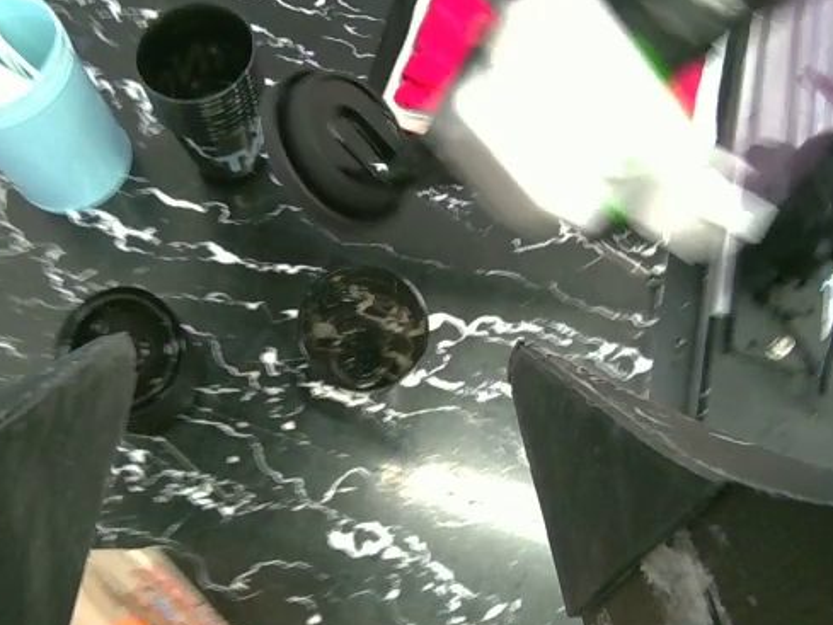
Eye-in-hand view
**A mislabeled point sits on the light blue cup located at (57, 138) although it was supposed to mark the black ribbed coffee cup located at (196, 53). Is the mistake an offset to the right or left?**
left

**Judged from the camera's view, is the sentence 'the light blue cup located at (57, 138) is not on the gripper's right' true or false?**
true

